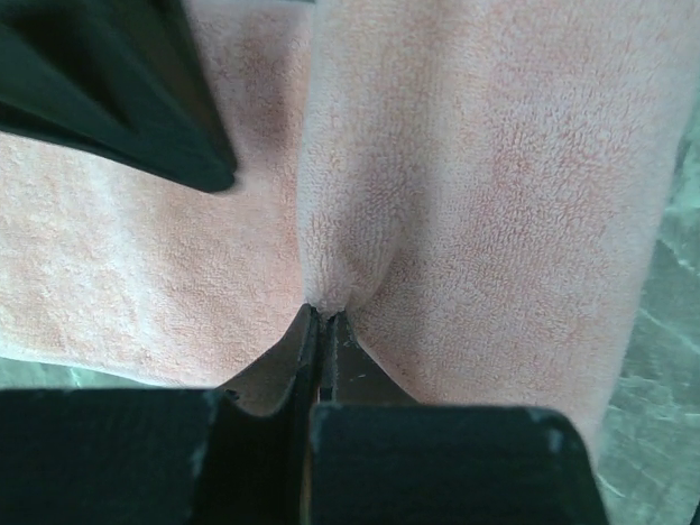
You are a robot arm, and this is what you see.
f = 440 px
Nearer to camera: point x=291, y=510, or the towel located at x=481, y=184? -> point x=291, y=510
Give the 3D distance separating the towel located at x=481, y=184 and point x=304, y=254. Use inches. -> around 2.8in
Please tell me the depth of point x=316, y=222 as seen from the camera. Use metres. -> around 0.152m
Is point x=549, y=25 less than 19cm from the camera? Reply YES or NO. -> YES
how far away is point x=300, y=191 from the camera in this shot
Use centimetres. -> around 15.3cm
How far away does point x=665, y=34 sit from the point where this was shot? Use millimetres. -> around 148mm
